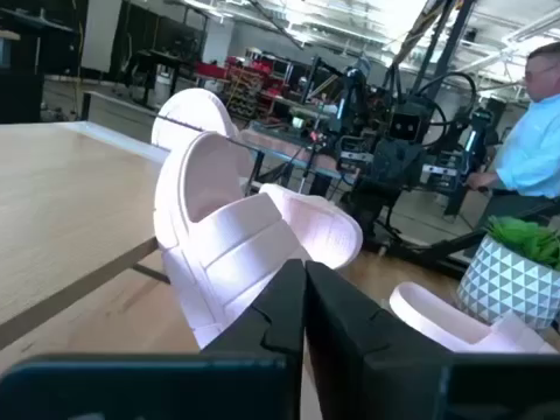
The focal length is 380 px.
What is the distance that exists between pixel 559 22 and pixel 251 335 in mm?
6459

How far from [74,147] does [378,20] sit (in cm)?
526.1

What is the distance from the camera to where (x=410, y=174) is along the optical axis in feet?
2.174

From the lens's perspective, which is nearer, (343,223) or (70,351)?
(70,351)

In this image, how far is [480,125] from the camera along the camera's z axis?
608mm

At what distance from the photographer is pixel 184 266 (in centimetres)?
20.5

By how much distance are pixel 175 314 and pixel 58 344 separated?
108 mm

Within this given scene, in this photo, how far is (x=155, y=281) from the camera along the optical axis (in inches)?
16.48

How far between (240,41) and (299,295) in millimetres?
5493

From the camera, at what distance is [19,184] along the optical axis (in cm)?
22.1

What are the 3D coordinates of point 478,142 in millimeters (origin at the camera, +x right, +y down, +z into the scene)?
(318, -107, 605)

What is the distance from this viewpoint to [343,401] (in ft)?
0.228

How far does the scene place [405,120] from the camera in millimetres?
687

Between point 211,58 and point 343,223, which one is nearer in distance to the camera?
point 343,223

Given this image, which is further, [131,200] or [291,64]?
[291,64]

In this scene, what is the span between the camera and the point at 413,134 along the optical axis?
687 millimetres

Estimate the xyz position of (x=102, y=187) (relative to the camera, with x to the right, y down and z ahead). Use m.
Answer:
(-0.119, -0.015, 0.251)

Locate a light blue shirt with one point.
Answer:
(547, 123)
